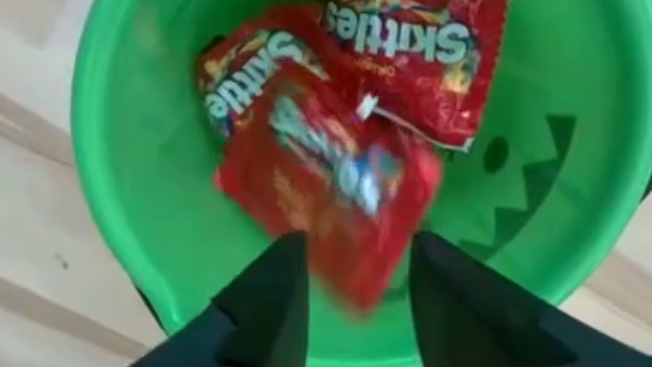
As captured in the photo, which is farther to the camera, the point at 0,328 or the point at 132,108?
the point at 0,328

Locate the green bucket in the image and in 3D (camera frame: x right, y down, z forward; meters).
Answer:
(597, 86), at (0.086, -0.031, 0.177)

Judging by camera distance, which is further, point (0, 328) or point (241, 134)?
point (0, 328)

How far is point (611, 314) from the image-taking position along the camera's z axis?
14.36 inches

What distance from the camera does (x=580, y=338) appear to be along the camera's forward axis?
0.216 ft

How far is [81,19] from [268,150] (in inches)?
5.29

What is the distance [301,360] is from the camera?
93mm

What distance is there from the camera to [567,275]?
0.185 metres

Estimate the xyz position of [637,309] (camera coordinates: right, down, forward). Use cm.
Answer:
(20.2, 8.2, 36.5)

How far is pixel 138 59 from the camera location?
162 mm

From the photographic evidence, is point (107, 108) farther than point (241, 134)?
No

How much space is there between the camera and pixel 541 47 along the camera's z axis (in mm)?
195

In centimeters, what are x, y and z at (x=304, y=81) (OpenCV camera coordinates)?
(-0.7, -3.5, 19.2)

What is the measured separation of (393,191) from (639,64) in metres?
0.085

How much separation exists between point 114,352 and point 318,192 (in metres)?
0.224

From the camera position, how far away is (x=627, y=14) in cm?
15.2

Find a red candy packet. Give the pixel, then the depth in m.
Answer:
(332, 189), 0.195 m

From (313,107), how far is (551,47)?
84mm

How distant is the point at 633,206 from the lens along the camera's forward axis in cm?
17.5
